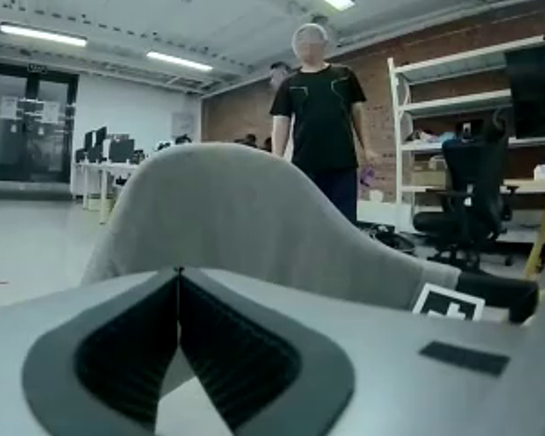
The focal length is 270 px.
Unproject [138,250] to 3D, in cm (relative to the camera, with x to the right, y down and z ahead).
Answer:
(-11.5, 3.4, 22.8)

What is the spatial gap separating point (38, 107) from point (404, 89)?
5.78 m

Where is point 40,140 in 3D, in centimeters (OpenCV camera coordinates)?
(-397.2, -115.5, 346.3)

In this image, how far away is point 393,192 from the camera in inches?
152.90

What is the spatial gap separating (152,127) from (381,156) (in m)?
3.97

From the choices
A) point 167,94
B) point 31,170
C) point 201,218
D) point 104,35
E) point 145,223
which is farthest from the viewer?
point 167,94

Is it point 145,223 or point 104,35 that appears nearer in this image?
point 145,223

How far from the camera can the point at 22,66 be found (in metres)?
2.85

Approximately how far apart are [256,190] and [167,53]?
4.62 m

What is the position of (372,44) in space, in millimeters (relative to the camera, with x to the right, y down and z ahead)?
(1622, -2360, 3584)

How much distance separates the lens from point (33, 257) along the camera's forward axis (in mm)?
1694

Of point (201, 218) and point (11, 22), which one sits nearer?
point (201, 218)

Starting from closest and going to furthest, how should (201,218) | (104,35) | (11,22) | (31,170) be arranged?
1. (201,218)
2. (11,22)
3. (104,35)
4. (31,170)

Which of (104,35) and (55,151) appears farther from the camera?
(55,151)

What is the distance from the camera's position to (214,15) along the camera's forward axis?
302.4cm

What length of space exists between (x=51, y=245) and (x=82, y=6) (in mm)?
3101

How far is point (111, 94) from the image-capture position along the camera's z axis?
155.98 inches

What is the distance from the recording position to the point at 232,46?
13.402 ft

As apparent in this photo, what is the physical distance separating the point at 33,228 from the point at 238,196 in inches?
127.48

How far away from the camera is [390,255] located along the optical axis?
0.40 metres

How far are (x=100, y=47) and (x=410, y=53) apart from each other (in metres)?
4.89

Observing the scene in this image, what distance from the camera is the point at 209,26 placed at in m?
3.29

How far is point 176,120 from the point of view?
4919 millimetres
